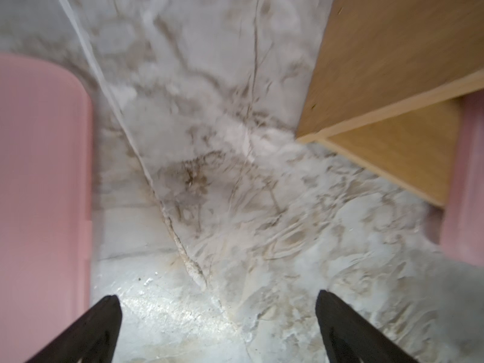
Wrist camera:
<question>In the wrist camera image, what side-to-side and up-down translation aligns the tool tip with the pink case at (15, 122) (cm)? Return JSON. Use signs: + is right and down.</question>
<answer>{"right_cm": -13.6, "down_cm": -6.3}</answer>
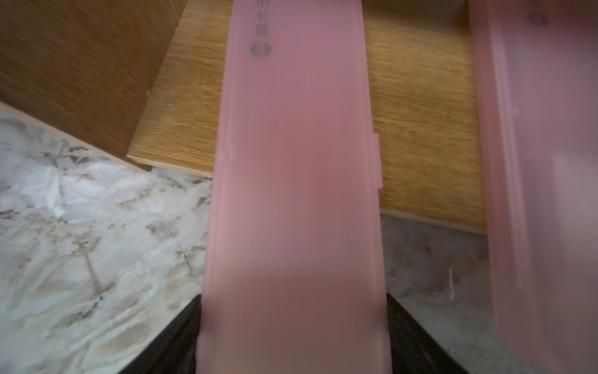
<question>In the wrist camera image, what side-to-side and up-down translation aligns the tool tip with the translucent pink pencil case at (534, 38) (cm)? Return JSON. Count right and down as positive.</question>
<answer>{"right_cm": 12.3, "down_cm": -10.3}</answer>
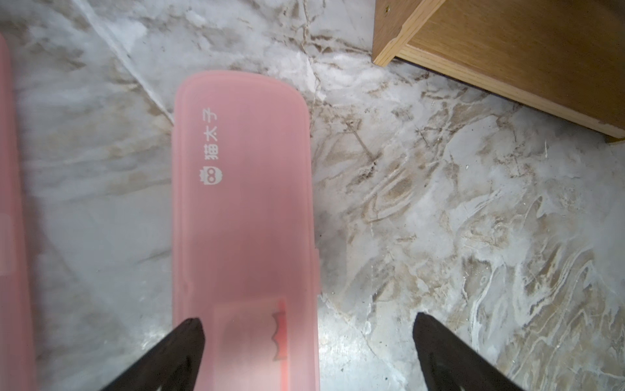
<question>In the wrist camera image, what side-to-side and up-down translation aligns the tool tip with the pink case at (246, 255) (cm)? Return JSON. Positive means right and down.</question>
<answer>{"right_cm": -3.3, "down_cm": -1.2}</answer>
